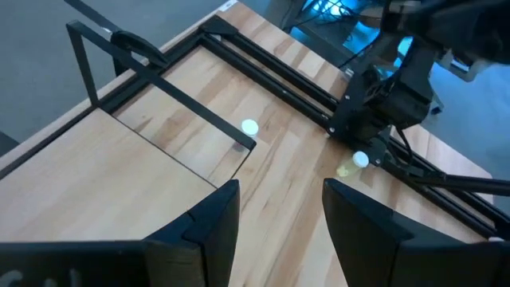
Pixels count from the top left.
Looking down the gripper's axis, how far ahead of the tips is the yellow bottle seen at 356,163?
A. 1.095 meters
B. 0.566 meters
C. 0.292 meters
C.
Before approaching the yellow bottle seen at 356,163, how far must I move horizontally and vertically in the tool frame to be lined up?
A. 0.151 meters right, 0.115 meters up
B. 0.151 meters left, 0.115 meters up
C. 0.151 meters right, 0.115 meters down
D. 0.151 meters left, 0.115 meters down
C.
